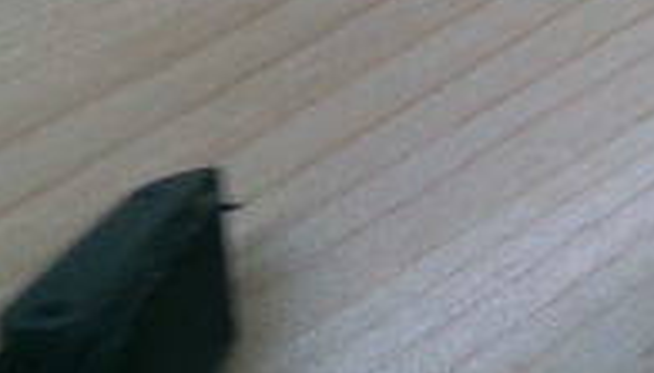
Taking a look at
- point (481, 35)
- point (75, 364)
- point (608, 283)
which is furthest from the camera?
point (481, 35)

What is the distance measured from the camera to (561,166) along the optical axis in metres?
0.110

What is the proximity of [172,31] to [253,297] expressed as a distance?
2.02 inches

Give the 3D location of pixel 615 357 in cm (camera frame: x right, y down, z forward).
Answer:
(4.0, 2.4, 9.6)

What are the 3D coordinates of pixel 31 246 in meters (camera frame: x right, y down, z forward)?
(-0.043, 0.009, 0.117)

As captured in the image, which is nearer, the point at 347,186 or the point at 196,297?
the point at 196,297

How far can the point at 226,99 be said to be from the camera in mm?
124

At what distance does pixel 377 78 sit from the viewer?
0.398 feet

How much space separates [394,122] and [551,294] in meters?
0.037

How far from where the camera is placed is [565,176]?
10.9cm

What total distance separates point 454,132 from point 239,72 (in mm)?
38

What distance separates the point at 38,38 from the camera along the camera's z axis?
0.442 ft

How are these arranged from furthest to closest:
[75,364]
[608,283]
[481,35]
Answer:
[481,35] → [608,283] → [75,364]

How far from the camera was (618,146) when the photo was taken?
110mm

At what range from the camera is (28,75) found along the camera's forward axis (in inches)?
5.18

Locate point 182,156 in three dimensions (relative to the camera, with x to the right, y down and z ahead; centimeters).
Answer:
(-2.2, -0.5, 12.0)

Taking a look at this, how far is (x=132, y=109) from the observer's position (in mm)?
126

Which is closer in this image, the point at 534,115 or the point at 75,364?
the point at 75,364

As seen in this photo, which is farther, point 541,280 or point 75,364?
point 541,280

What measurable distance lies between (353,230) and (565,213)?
0.105ft

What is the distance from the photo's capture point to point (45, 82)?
0.130 m

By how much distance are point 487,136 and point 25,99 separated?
7.7 cm
